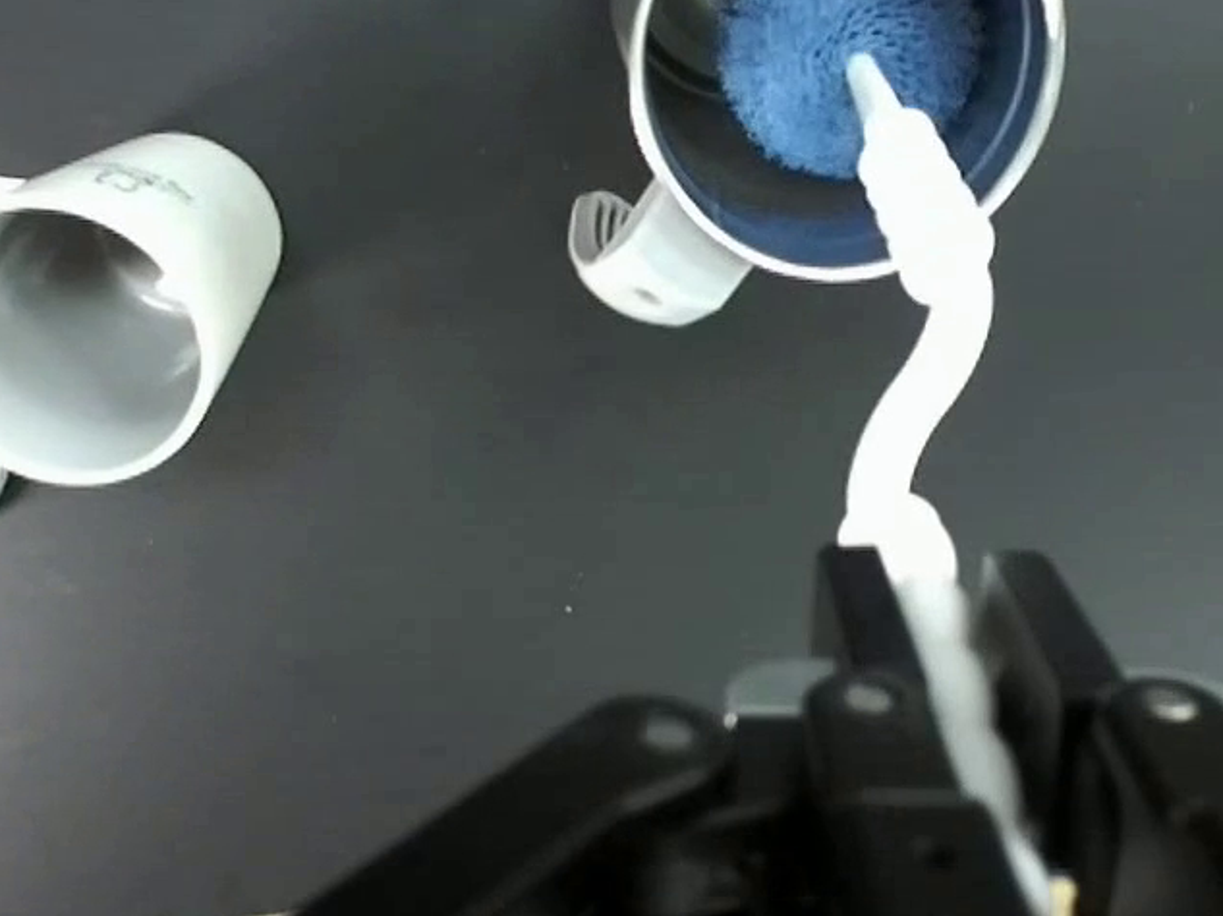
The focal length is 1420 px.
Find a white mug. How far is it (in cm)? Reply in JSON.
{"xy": [89, 269], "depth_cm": 49.5}
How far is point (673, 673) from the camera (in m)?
0.603
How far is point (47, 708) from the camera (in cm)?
59.4
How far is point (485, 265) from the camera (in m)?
0.522
